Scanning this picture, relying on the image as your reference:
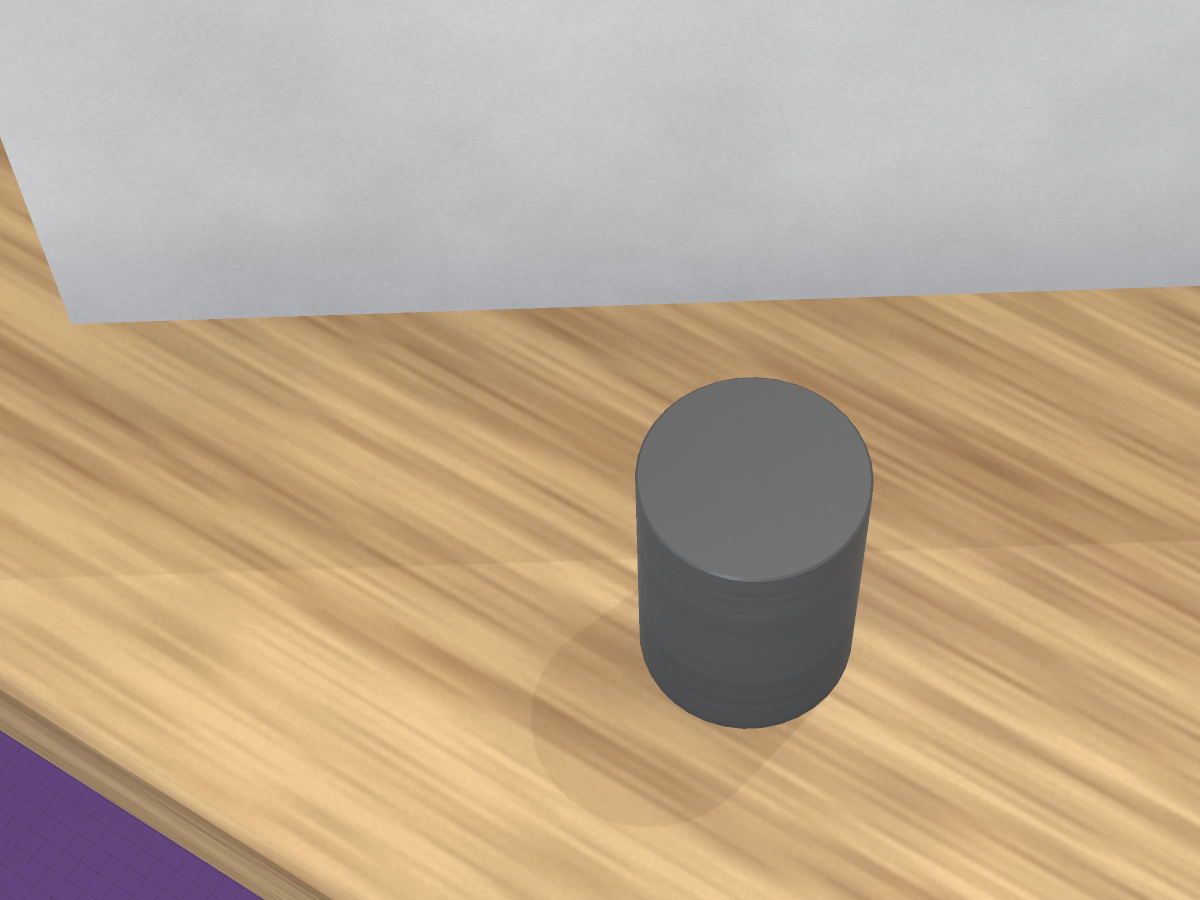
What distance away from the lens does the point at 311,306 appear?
0.436m

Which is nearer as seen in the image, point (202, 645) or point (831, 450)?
point (831, 450)

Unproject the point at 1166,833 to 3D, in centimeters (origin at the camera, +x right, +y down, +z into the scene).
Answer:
(9.0, 6.1, 38.2)

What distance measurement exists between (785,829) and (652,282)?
10.5cm

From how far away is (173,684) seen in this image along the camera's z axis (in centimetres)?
40.0

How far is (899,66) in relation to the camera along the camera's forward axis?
38.2cm

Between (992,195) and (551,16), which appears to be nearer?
(551,16)

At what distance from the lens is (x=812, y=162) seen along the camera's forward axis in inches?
15.87

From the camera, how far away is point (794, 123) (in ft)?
1.293

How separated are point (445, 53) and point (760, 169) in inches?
2.36

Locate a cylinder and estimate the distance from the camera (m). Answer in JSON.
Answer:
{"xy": [750, 549], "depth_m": 0.352}

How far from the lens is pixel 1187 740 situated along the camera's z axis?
0.390 metres

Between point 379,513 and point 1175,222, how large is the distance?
0.486 ft

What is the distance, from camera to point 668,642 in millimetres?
379

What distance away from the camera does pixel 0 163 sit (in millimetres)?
459

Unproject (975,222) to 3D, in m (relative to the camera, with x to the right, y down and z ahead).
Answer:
(0.065, -0.040, 0.418)

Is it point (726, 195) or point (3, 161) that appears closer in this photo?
point (726, 195)

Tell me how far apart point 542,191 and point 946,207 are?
70 millimetres
